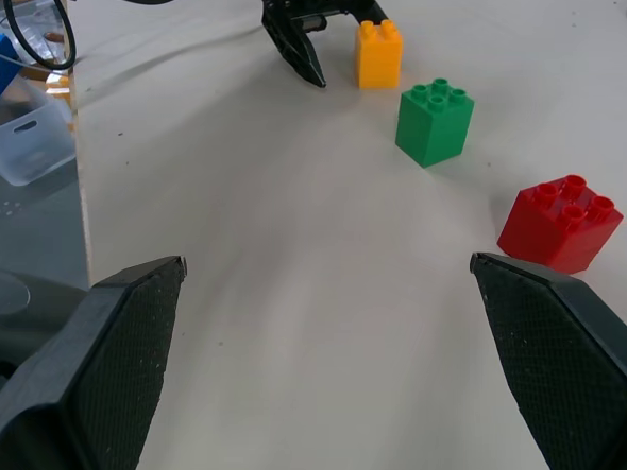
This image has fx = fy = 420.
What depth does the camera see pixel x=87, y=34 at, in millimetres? 422 millimetres.
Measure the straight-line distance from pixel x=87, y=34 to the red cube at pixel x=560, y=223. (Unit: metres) 0.459 metres.
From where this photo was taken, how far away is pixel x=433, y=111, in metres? 0.245 metres.
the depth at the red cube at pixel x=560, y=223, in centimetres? 18.3 centimetres.
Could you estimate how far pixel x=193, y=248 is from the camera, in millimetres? 227 millimetres.
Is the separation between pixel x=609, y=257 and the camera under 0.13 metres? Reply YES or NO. NO.
